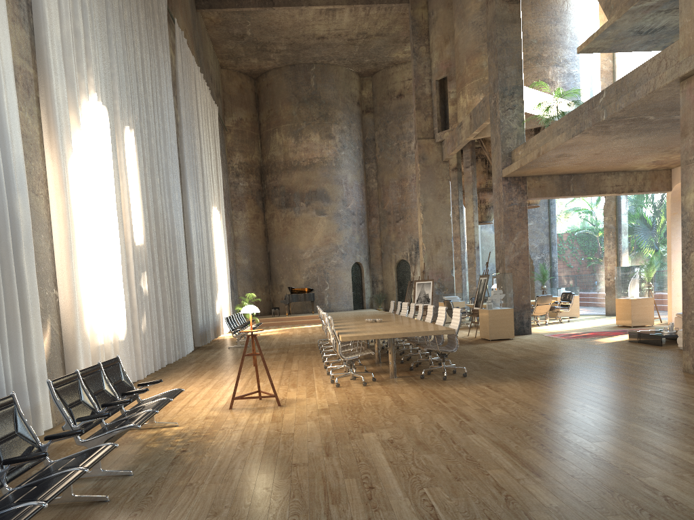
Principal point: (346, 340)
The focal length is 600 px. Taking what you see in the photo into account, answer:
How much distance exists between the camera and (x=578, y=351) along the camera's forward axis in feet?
35.9

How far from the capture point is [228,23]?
22.3 m

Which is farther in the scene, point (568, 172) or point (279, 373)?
point (568, 172)

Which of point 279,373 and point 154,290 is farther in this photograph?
point 154,290

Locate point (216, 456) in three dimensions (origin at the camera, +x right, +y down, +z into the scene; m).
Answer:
(-1.17, 1.03, 5.32)

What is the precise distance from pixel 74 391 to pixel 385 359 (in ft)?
23.3

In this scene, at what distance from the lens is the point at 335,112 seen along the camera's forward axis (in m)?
27.3

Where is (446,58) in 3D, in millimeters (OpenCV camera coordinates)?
(3388, -9564, 20188)

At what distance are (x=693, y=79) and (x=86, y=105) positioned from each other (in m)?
8.06

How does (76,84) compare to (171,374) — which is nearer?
(76,84)

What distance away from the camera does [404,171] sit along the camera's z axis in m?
27.9

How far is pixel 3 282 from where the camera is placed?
5.73 metres

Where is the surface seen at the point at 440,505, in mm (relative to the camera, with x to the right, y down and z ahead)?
(602, 1060, 3822)

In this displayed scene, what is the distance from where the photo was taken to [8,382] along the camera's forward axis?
565cm

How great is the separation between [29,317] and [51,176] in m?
2.12

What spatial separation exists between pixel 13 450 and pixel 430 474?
287 cm

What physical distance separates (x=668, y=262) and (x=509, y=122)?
5377 mm

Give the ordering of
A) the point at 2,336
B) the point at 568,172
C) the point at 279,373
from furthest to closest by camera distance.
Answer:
1. the point at 568,172
2. the point at 279,373
3. the point at 2,336

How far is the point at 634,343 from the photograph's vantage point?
11669 mm

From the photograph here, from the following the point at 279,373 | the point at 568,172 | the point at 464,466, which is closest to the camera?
the point at 464,466

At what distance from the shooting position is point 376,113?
94.4ft

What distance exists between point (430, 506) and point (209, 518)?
143 cm

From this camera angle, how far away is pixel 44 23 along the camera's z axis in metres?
7.15
